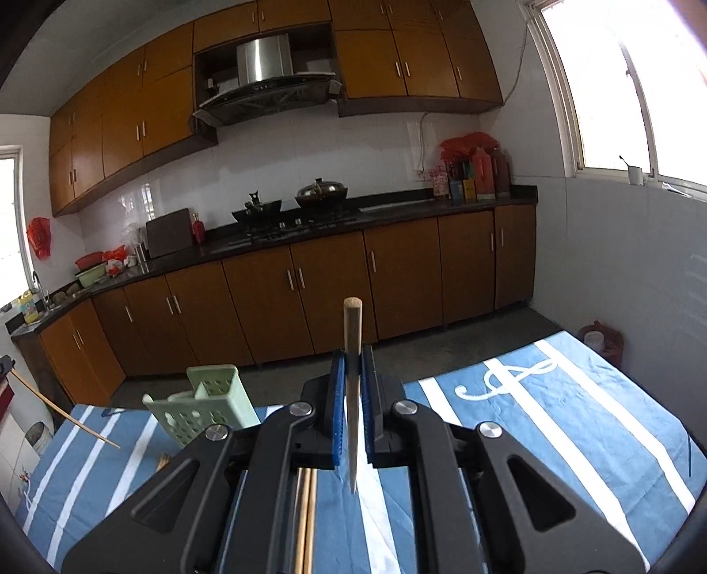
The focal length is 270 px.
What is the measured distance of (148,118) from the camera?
43.22 inches

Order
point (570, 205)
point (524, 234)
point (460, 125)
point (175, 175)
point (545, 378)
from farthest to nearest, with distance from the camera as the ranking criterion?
point (460, 125)
point (175, 175)
point (524, 234)
point (570, 205)
point (545, 378)

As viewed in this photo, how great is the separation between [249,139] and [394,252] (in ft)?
4.172

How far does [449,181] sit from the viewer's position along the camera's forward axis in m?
1.738

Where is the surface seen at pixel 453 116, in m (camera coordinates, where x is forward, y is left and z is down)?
(1.700, -0.770, -1.312)

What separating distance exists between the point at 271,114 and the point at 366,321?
1.533m

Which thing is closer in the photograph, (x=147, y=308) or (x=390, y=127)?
(x=147, y=308)

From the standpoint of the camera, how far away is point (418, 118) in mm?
1685

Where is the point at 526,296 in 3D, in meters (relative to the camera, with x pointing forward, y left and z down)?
(1.639, -1.218, 0.071)

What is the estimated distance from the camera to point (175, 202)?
1.647 m

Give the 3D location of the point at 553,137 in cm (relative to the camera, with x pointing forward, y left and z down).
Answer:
(107.5, -115.7, -86.2)

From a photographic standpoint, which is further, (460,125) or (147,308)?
(460,125)

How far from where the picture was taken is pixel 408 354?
1.503 m

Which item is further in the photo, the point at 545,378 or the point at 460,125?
the point at 460,125

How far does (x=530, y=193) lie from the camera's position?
143.7 cm

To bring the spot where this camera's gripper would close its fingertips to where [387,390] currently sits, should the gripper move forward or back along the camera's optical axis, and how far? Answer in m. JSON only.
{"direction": "back", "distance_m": 0.038}

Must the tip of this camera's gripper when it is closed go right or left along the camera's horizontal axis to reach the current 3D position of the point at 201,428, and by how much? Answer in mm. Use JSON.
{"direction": "left", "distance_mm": 186}

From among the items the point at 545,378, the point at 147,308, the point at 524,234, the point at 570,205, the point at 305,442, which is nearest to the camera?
the point at 305,442

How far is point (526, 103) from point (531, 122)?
12.9 centimetres

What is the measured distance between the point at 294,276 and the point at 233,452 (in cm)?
134.4

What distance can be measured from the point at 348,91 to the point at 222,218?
119.4 centimetres

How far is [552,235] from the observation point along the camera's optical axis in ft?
4.377

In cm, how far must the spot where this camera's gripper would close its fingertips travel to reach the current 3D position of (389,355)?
146.1

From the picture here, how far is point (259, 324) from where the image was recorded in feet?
4.726

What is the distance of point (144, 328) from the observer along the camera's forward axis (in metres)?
1.339

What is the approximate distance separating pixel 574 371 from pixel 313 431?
1.650 ft

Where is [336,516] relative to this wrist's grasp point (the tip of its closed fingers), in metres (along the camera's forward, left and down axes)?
(0.097, 0.020, 0.223)
